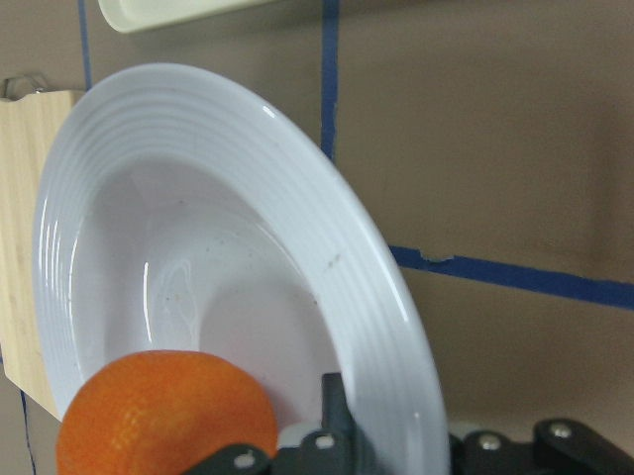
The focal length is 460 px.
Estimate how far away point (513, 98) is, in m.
0.18
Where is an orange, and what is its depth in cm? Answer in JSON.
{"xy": [157, 411], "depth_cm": 15.1}
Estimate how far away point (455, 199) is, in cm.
20.5
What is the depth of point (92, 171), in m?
0.19
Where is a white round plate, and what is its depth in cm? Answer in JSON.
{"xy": [199, 227], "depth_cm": 19.0}
